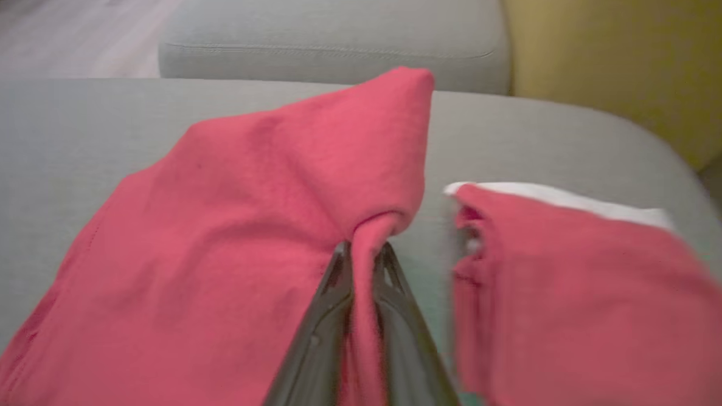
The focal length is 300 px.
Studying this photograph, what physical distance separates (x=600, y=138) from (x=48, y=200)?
49.7 centimetres

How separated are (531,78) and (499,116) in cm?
14.5

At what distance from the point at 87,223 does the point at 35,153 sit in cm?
12.5

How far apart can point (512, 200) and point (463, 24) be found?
38.1 cm

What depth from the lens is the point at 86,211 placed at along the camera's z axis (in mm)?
219

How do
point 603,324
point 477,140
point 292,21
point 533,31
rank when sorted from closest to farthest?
1. point 603,324
2. point 477,140
3. point 533,31
4. point 292,21

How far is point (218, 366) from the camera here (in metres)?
0.139

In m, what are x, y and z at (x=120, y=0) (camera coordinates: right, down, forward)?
(-1.114, -0.940, 1.395)

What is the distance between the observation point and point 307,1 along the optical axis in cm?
47.6

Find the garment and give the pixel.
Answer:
(261, 226)

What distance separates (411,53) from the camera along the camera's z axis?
0.422m

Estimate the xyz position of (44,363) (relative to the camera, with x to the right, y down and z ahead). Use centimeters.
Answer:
(-16.8, 8.4, 14.3)

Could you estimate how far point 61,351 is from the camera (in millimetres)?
146

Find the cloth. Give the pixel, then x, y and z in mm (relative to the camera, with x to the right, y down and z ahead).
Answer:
(578, 299), at (114, 51, 152)

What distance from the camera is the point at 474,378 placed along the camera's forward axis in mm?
145

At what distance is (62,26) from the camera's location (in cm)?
126.7

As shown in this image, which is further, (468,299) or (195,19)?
(195,19)

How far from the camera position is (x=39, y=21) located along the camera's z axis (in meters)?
1.315

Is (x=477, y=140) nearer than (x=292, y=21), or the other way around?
(x=477, y=140)
